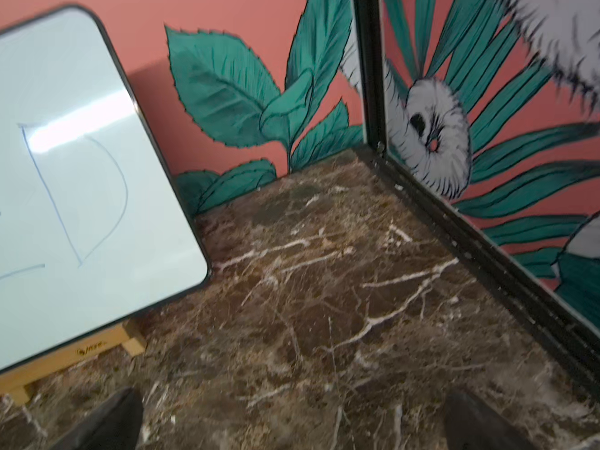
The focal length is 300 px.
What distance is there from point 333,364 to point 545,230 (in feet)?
0.874

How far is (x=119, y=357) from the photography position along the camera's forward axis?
39.3 cm

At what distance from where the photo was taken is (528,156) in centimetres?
32.3

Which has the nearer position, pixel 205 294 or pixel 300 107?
pixel 205 294

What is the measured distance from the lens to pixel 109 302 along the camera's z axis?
1.162 ft

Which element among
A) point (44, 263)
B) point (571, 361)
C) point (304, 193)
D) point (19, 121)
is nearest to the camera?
point (571, 361)

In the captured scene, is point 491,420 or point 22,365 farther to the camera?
point 22,365

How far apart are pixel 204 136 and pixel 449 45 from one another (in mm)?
388

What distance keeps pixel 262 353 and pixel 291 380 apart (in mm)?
47

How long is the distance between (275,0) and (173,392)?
51.7cm

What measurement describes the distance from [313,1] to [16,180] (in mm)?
454

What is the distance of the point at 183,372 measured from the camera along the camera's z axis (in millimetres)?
356

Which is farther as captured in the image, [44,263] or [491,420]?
[44,263]

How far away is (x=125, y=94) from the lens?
12.33 inches

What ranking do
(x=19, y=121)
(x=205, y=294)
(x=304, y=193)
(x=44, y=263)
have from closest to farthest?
(x=19, y=121)
(x=44, y=263)
(x=205, y=294)
(x=304, y=193)

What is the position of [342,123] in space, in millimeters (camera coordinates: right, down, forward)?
(83, -185, 599)

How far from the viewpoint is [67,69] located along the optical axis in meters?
0.299

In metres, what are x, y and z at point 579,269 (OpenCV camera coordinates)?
(0.283, 0.042, 0.316)

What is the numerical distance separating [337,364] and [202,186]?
0.401m

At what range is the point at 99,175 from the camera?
32.5cm

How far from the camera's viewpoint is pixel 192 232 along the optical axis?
14.05 inches

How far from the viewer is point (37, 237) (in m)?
0.327

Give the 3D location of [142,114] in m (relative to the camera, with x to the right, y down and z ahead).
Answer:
(-0.171, -0.111, 0.322)
